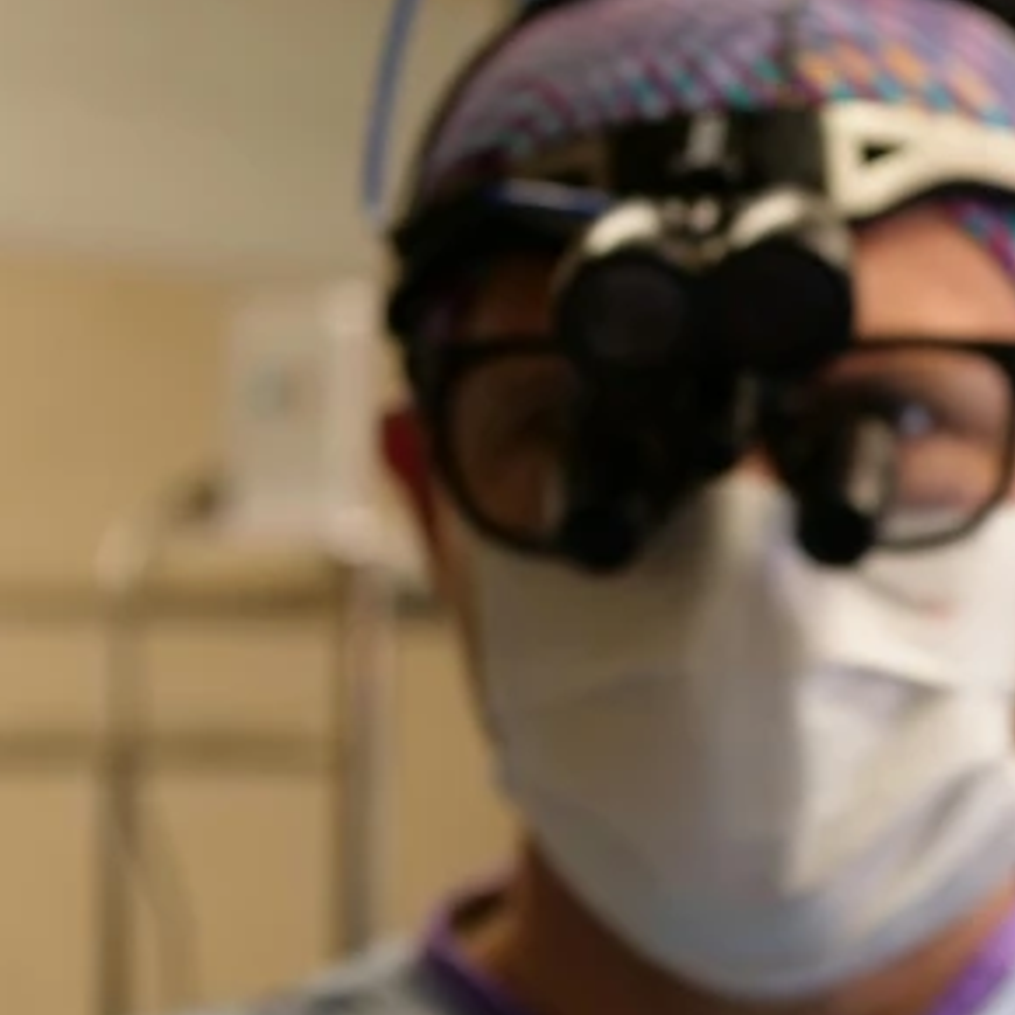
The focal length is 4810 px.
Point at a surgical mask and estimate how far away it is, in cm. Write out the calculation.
Pixel: (775, 733)
Endpoints: (502, 754), (1013, 719)
Size in the image = √((1013 - 502)² + (754 - 719)²) = 512 px
True size ≈ 11.7 cm
Distance from the camera = focal length × true size / size in the image = 4810 × 11.7 / 512 = 109.9 cm
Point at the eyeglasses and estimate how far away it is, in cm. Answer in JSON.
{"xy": [705, 421], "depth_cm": 106.3}
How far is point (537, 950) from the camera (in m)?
1.146
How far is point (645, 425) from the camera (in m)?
1.063
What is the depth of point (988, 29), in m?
1.165
